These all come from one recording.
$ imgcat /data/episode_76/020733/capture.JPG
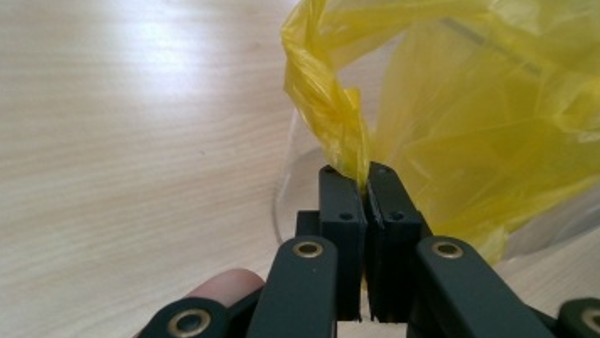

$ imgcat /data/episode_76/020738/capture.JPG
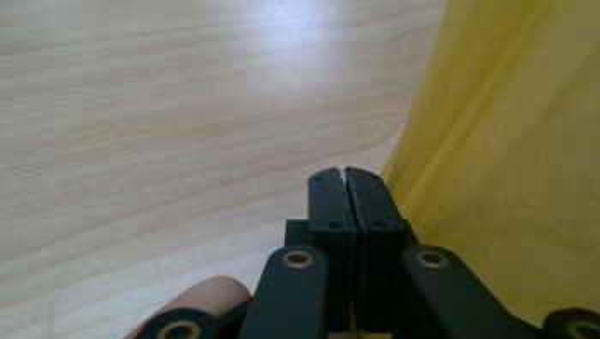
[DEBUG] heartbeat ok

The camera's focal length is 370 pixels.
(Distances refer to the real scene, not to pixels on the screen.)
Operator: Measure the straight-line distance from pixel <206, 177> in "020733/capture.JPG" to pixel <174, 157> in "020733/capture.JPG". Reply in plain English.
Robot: About 1.0 inches apart.
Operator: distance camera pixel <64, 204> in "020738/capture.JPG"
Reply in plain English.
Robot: Somewhere near 4.8 inches.
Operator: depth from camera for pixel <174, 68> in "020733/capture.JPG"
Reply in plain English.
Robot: 11.8 inches.
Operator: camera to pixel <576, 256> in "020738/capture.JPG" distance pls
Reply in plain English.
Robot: Approximately 3.7 inches.
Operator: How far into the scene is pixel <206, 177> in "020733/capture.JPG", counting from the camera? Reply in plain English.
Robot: It's about 9.3 inches away.
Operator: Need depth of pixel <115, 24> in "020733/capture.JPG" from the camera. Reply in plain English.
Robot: 12.5 inches, roughly.
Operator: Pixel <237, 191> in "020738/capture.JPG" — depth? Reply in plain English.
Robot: I'd estimate 4.9 inches.
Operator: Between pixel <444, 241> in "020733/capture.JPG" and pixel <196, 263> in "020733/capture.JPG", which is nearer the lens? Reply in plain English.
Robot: It looks like pixel <444, 241> in "020733/capture.JPG" is nearer.
